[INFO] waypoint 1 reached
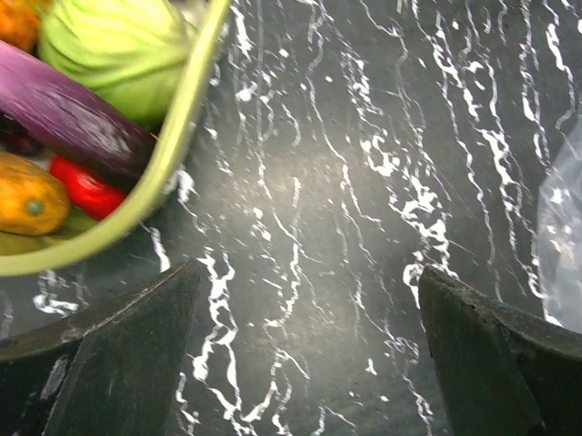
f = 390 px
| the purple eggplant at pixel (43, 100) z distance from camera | 22.6 centimetres |
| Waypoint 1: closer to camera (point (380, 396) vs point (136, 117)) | point (136, 117) |
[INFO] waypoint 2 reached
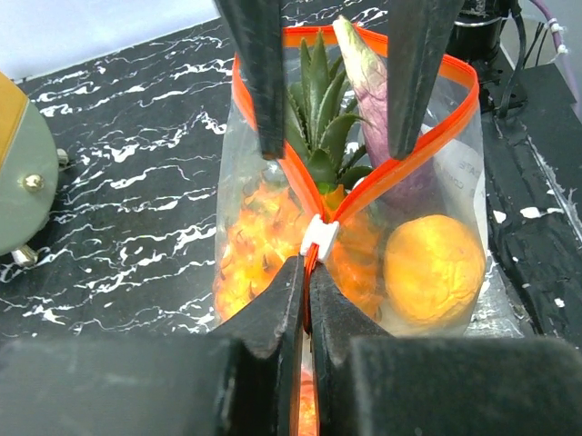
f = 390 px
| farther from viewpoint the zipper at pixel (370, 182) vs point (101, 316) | point (101, 316) |
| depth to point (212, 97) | 56.7 centimetres |
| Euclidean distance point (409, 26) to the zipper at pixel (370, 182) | 5.7 centimetres |
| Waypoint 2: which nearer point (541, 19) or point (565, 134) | point (565, 134) |
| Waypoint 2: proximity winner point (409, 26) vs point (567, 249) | point (409, 26) |
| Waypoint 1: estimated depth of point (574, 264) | 41.7 centimetres |
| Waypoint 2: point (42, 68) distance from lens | 72.9 centimetres |
